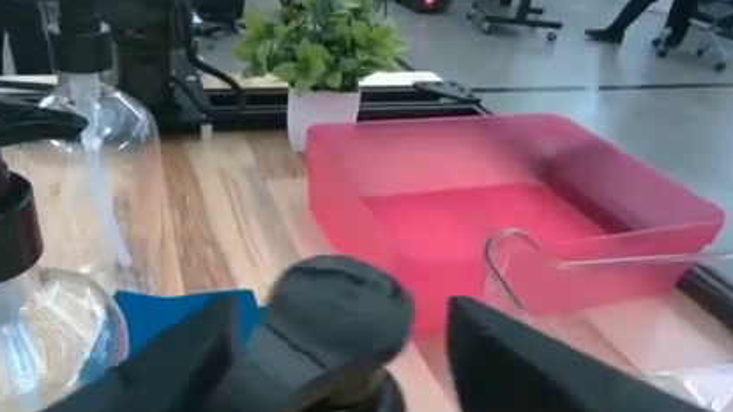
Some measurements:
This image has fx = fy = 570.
point 249,289 z-depth (meters): 0.37
closest to lens, the spout @ 260,377 or point 449,16: spout @ 260,377
farther target (point 115,264, point 246,386): point 115,264
measured depth of point 682,114 (meters): 3.56
depth reading for point 96,179 (meters): 0.30
distance from camera to point 603,129 (meters): 3.18
point-to-point distance the spout @ 260,377–point 682,114 (meters): 3.96
